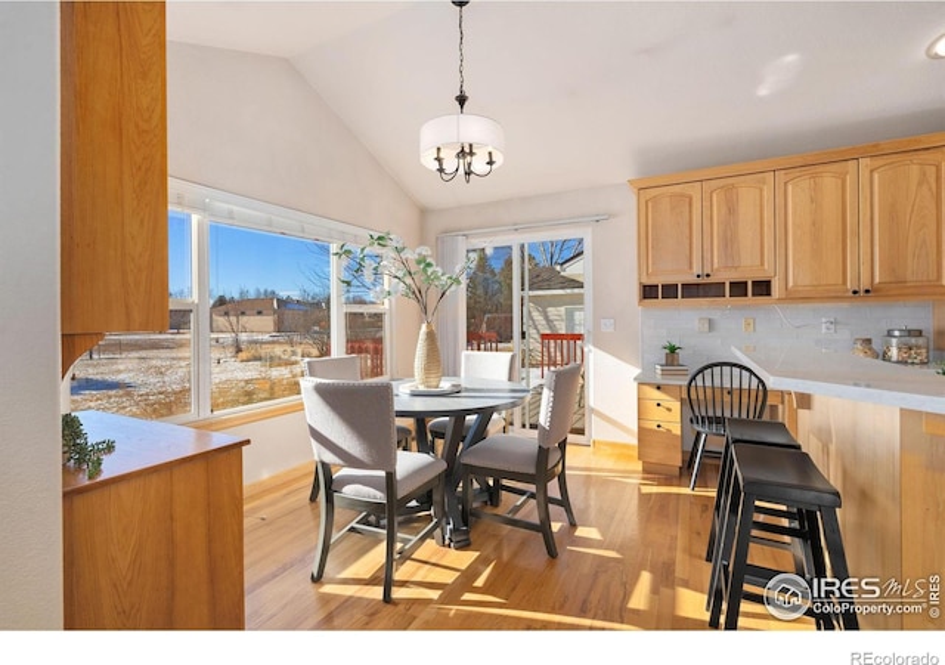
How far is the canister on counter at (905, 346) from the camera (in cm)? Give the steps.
Edge pixels: (883, 346), (929, 346)
Physical size: about 29.3 cm
Size in the image = 929 - 883 = 46 px
Focal length: about 460 px
Depth = focal length * physical size / size in the image = 460 * 29.3 / 46 = 293.0 cm
